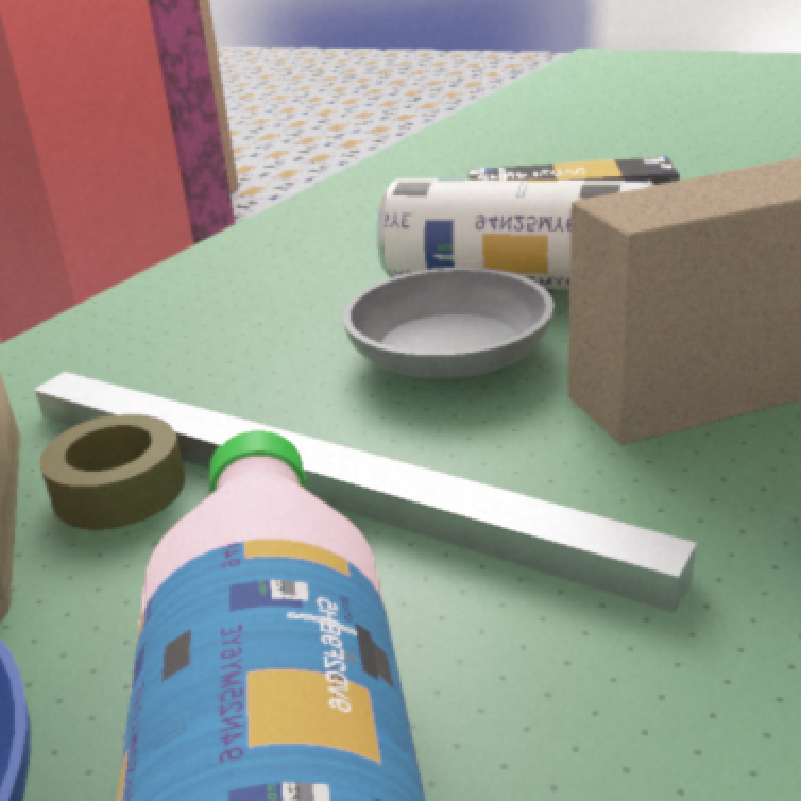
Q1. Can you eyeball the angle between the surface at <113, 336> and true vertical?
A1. 90 degrees

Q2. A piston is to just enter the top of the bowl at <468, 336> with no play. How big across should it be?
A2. 3 inches

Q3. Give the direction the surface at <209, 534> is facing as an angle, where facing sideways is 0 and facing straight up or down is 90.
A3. 73 degrees

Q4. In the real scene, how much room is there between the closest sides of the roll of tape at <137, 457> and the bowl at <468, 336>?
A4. 3 inches

